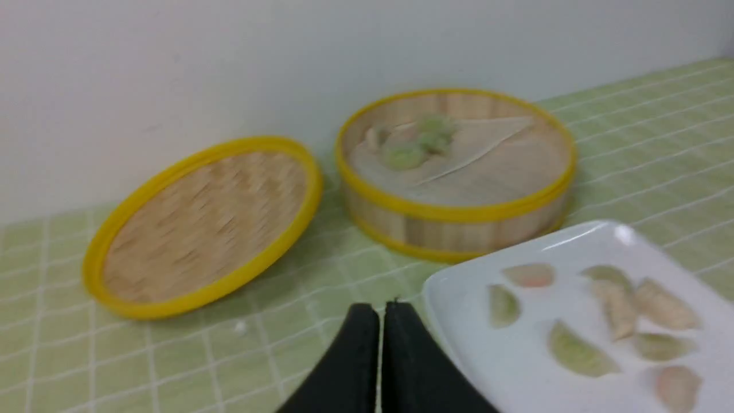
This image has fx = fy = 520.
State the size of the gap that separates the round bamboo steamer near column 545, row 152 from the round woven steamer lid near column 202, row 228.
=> 0.026m
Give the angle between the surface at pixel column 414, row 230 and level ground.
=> 86 degrees
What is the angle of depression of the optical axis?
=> 38 degrees
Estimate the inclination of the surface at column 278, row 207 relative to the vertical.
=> 58 degrees
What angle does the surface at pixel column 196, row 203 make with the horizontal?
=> 14 degrees
